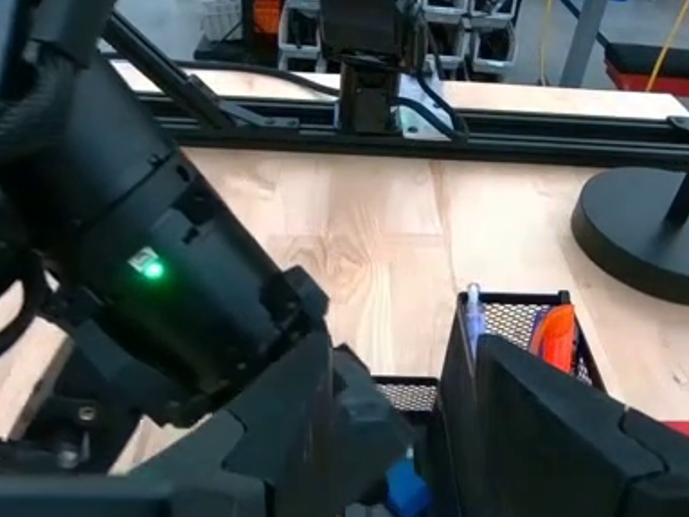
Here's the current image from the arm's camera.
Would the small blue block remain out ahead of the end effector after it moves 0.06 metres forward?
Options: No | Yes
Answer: Yes
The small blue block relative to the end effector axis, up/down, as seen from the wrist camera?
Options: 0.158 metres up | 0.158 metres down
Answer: 0.158 metres down
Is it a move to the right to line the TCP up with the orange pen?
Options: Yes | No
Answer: Yes
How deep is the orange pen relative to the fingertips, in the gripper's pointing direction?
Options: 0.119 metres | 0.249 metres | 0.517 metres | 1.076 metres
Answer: 0.119 metres
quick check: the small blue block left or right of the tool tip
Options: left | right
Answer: right
